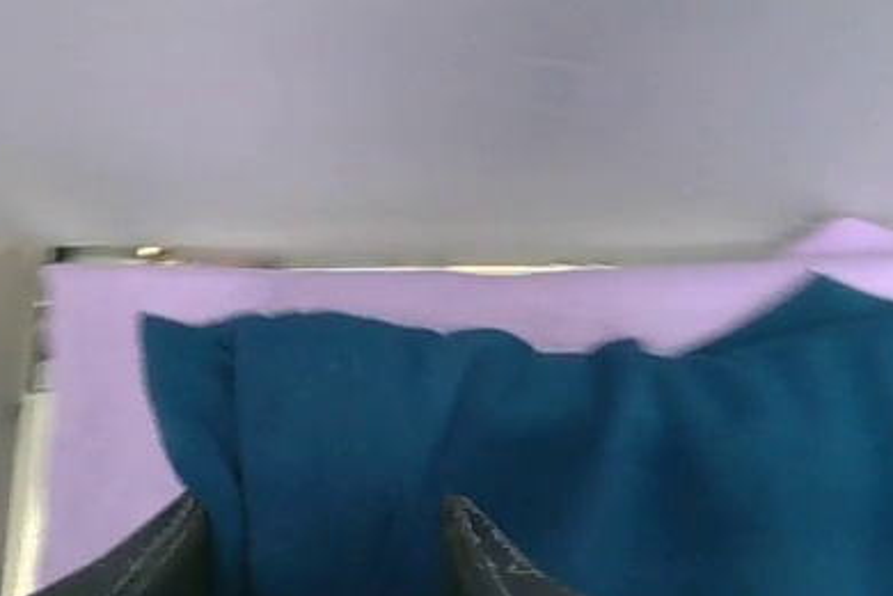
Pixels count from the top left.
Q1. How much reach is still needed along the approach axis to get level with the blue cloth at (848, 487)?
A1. 2.7 cm from the fingertips.

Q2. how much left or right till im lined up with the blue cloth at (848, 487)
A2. Looks like 10.9 cm to the right.

